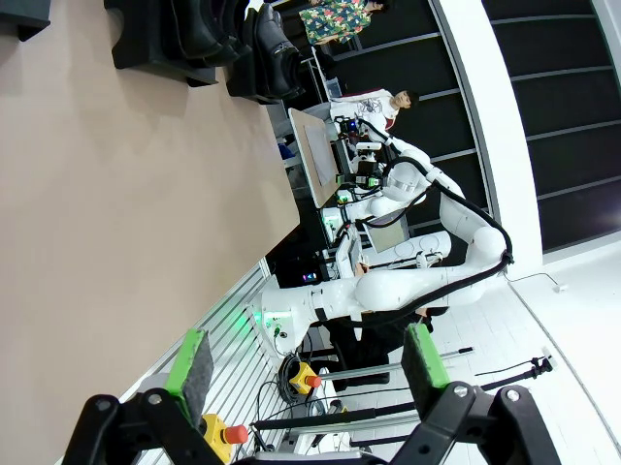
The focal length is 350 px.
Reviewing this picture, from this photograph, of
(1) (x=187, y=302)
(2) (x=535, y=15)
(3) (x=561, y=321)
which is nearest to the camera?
(1) (x=187, y=302)

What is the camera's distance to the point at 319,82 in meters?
4.434

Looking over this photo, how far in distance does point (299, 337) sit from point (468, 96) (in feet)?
13.419

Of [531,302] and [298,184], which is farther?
[531,302]

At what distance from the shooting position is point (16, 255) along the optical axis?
0.781ft

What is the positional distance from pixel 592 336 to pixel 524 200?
2077 millimetres

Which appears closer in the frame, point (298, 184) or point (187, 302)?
point (187, 302)

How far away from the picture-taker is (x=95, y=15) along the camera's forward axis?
1.215 ft

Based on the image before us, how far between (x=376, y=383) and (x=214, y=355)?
211.1 centimetres

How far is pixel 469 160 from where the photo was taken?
421.2 centimetres

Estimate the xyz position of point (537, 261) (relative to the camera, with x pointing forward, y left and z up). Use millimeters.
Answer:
(4034, -3044, -311)

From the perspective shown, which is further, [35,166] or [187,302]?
[187,302]

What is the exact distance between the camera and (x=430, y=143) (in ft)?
14.188

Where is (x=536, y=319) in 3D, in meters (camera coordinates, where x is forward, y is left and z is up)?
(3.022, -2.316, -0.834)

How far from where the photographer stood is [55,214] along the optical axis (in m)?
0.294

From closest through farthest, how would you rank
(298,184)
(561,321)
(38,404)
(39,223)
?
(38,404), (39,223), (298,184), (561,321)

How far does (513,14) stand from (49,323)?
16.204 ft

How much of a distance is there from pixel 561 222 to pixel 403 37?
3.218 meters

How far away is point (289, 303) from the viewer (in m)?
0.981

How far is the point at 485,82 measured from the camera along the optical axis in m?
3.670

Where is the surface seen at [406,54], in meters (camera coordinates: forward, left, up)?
(4.048, -1.254, 2.392)

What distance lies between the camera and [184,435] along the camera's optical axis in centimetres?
7.8

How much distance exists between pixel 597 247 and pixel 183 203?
17.283ft
